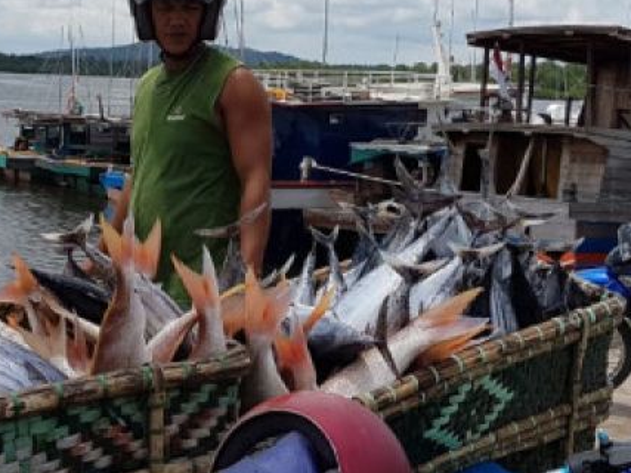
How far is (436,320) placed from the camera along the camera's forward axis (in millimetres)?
2319

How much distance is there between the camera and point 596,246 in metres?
14.5

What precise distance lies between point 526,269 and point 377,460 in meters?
1.50

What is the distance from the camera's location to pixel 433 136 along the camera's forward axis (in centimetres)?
2348

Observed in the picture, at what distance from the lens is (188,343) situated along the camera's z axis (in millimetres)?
2083

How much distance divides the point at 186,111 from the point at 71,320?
1.03 meters

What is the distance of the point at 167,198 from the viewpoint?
10.5ft

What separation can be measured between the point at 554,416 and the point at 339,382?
2.30 feet

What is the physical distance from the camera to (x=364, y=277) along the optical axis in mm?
2986

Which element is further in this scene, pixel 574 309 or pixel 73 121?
pixel 73 121

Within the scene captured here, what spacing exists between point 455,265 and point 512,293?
0.64 feet

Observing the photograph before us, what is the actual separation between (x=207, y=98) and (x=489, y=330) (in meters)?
1.01

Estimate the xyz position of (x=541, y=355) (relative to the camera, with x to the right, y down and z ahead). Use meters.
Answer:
(0.50, 0.26, 2.52)

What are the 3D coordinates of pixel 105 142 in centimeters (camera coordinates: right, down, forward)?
(-769, -343, 3969)

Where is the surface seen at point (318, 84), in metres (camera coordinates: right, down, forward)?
(0.08, -4.22, 30.35)

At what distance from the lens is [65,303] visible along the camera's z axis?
243 cm

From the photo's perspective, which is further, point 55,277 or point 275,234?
point 275,234

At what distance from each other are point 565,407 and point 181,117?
130cm

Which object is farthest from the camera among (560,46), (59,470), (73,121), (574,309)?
(73,121)

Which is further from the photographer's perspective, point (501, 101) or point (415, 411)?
point (501, 101)

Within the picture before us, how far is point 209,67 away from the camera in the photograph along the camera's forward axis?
10.3 feet

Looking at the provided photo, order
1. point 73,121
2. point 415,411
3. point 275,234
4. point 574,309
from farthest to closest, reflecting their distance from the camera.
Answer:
point 73,121 → point 275,234 → point 574,309 → point 415,411

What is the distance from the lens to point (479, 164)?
16.2 meters
